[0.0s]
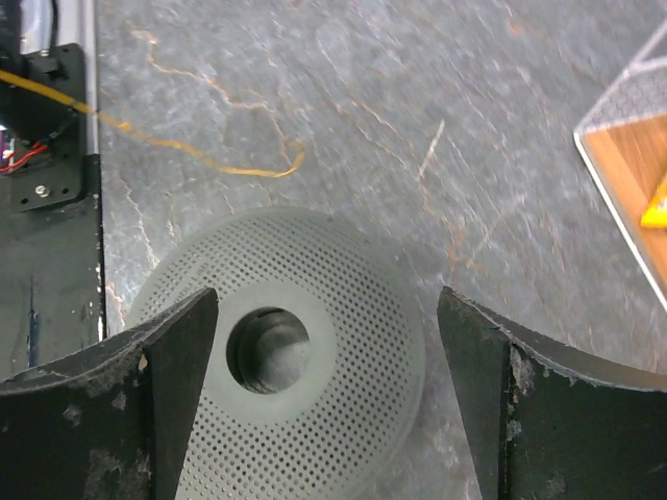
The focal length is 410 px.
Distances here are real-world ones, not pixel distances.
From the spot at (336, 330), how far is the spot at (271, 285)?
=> It comes to 53 millimetres.
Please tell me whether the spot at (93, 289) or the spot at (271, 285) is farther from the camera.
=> The spot at (93, 289), I'd say.
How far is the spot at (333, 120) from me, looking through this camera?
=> It's about 393 millimetres away.
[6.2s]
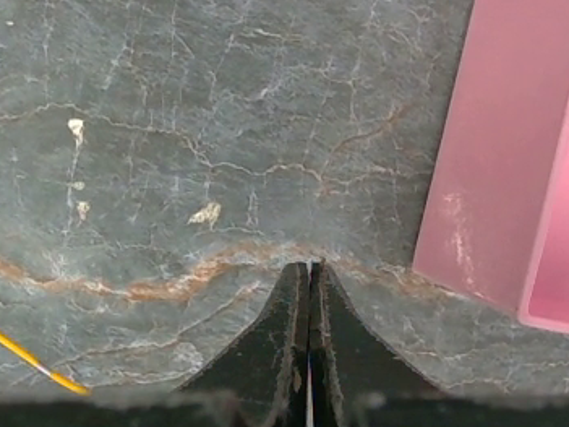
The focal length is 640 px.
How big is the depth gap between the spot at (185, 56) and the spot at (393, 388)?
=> By about 123 millimetres.
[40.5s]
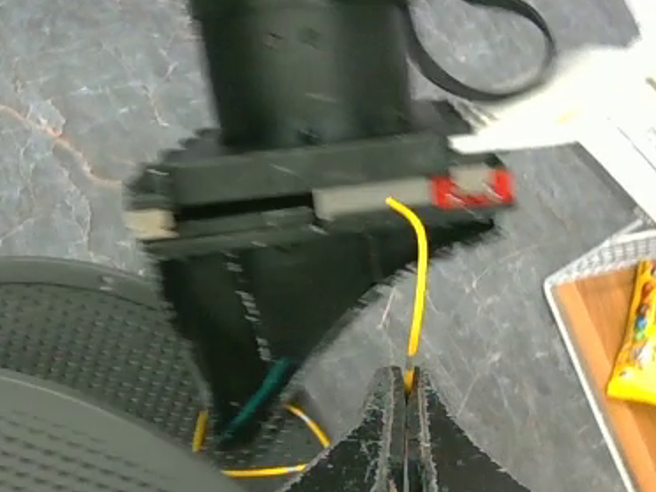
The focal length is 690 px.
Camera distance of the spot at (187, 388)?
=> The depth is 228 millimetres.
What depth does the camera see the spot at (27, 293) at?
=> The spot at (27, 293) sits about 221 millimetres away.
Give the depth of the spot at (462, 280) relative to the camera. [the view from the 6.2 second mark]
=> Estimated at 186 millimetres.
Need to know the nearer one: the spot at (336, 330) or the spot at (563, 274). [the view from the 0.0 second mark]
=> It's the spot at (336, 330).
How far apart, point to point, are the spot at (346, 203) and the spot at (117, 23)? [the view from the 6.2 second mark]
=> About 94 millimetres, straight-line.
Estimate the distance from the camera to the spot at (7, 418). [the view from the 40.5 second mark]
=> The depth is 165 millimetres.
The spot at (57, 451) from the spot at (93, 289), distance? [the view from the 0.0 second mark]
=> Approximately 334 millimetres.
